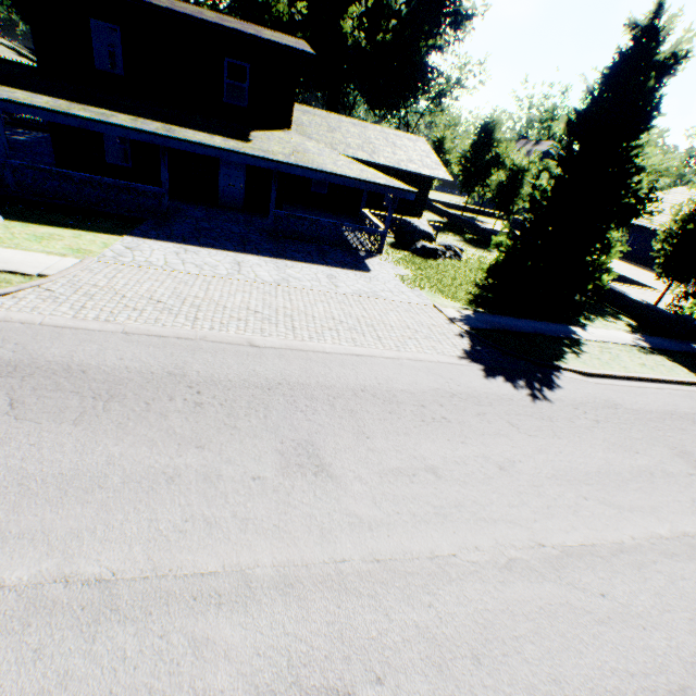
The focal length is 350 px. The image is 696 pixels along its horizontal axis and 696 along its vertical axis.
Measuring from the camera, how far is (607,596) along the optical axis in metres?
4.15

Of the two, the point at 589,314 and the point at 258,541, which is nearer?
the point at 258,541

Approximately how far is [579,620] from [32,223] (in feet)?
50.6

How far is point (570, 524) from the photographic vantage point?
4953mm

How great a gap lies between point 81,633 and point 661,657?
5.69 m

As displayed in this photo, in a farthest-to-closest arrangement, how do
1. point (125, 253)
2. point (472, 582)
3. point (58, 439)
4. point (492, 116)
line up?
1. point (492, 116)
2. point (125, 253)
3. point (58, 439)
4. point (472, 582)

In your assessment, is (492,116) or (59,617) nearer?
(59,617)

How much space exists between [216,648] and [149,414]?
3130 millimetres

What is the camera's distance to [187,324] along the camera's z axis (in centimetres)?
732

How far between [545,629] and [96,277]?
33.7 feet

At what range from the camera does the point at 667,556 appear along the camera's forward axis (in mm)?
4840

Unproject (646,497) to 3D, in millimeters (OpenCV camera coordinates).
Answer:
(4956, 2482, 5777)

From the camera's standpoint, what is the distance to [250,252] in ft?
40.6

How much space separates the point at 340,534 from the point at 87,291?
740cm

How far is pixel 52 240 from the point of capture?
967cm

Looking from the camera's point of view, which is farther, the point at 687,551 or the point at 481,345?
the point at 481,345

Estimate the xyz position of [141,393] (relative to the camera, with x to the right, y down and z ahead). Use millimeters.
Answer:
(-3181, 697, 5371)

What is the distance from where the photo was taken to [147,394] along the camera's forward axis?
5375mm

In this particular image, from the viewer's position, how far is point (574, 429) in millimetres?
7074

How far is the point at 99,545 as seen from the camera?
11.4 feet

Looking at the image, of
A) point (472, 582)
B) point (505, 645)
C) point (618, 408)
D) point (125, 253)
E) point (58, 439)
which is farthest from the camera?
point (125, 253)

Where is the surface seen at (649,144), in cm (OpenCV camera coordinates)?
(1496, -1011, 1725)

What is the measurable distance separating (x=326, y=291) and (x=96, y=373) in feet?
21.4
